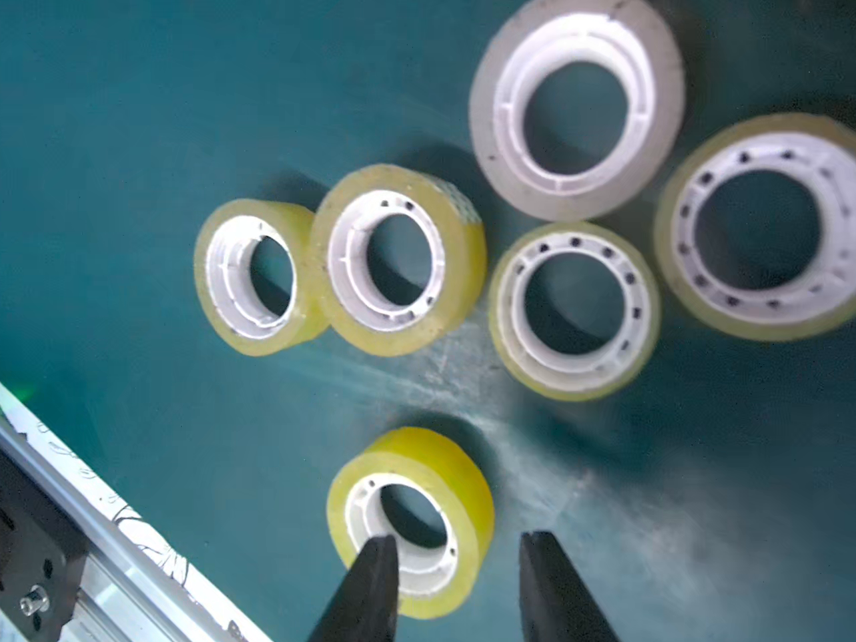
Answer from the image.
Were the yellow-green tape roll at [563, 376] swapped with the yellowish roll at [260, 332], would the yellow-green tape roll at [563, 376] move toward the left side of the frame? yes
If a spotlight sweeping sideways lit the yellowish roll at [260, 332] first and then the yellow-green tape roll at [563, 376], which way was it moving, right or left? right
